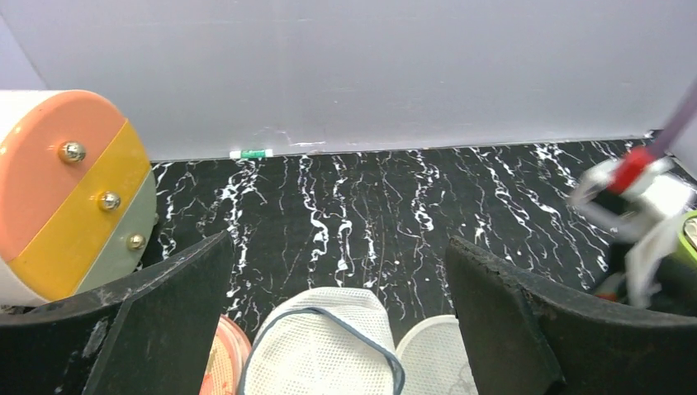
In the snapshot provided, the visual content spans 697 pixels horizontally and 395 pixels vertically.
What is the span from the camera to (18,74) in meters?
0.508

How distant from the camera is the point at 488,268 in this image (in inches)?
4.18

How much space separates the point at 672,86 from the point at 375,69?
59.5 centimetres

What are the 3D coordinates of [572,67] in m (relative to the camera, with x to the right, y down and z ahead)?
(0.407, -0.236, 0.650)

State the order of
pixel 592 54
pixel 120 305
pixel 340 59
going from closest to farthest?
pixel 120 305, pixel 340 59, pixel 592 54

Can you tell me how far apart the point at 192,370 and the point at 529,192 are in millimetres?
642

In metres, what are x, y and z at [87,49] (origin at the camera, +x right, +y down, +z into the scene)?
(-0.397, -0.225, 0.533)

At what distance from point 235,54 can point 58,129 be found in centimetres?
29.6

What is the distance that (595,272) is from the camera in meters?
0.519

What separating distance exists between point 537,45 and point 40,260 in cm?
74.7

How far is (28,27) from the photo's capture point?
0.503 metres

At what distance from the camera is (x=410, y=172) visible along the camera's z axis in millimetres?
660

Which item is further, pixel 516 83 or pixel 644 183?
pixel 516 83

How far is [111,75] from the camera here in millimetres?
564

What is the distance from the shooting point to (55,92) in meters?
0.350

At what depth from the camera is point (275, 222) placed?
56.6 cm

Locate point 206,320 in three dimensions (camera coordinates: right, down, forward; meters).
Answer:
(-0.049, 0.042, 0.121)

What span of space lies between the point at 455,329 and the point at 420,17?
46.1cm

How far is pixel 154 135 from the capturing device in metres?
0.647

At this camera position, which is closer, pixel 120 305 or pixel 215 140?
pixel 120 305

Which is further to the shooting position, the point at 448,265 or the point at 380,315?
the point at 380,315

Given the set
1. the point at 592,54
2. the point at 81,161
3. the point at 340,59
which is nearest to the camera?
the point at 81,161

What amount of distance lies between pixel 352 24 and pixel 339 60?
2.39 inches
